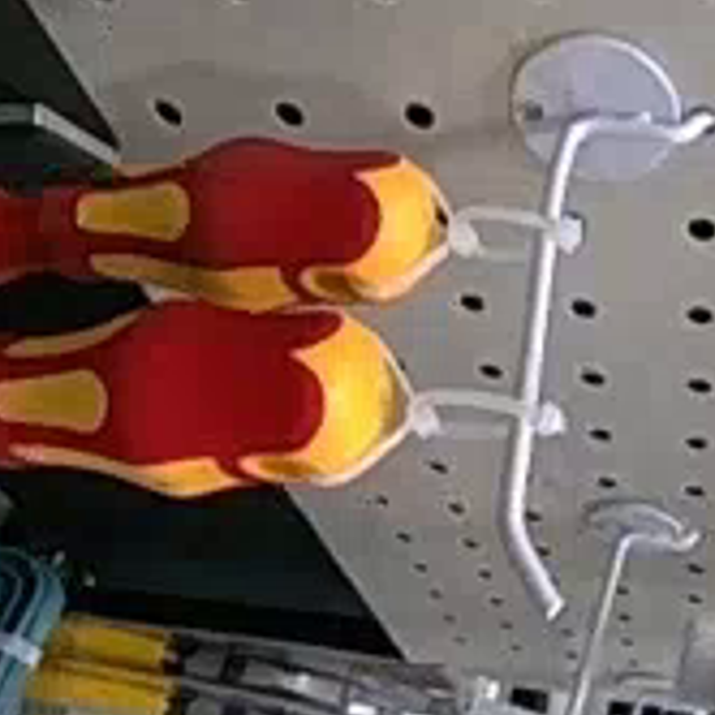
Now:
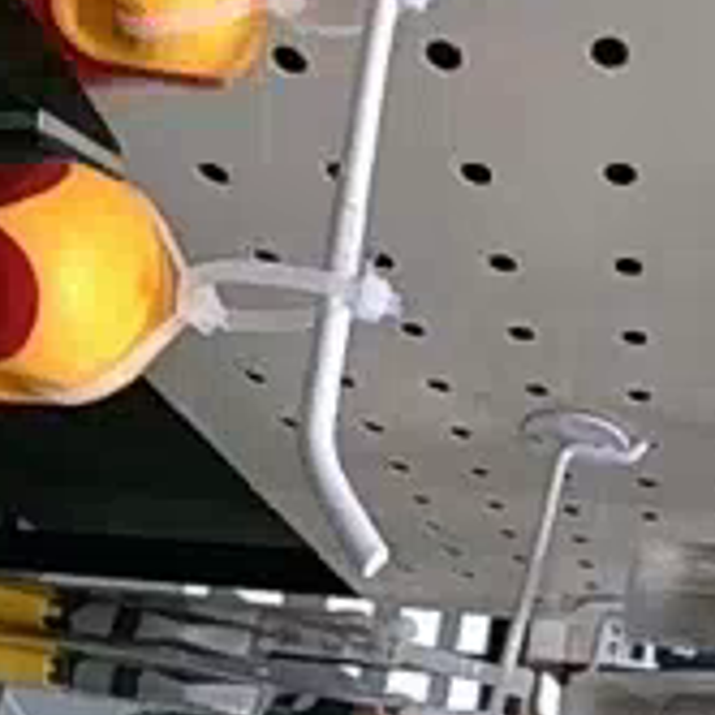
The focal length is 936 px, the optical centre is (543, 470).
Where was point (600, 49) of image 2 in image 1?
[695, 227]
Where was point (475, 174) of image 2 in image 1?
[582, 310]
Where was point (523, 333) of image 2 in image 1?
[602, 435]
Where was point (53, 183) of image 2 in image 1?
[333, 331]
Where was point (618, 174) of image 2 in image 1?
[697, 315]
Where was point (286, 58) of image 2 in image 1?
hidden
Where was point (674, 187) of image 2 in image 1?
out of view
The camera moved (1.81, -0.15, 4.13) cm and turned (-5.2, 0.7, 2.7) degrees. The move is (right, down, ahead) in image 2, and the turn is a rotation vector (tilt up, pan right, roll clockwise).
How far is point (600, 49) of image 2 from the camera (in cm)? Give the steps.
Same point in image 1: (695, 227)
Lens distortion: small
Without the rotation = (695, 227) rotated by (5.2, -0.7, -2.7) degrees = (674, 128)
Parallax in y = 128 − 49 = 79 px
Pixels from centre = 128 − 470 = -342 px
Depth = (focal length × move down − pixels from centre × move ahead) / parallax = (936 × (-0.15) − (-342) × 4.13) / 79 = (-140.4 − (-1412.46)) / 79 = 1272.06 / 79 = 16.1 cm
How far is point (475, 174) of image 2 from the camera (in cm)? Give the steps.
Same point in image 1: (582, 310)
Lens distortion: small
Without the rotation = (582, 310) rotated by (5.2, -0.7, -2.7) degrees = (561, 220)
Parallax in x = 561 − 475 = 86 px
Pixels from centre = 561 − 543 = 18 px
Depth = (focal length × move right − pixels from centre × move ahead) / parallax = (936 × 1.81 − 18 × 4.13) / 86 = (1694.16 − 74.34) / 86 = 1619.82 / 86 = 18.8 cm
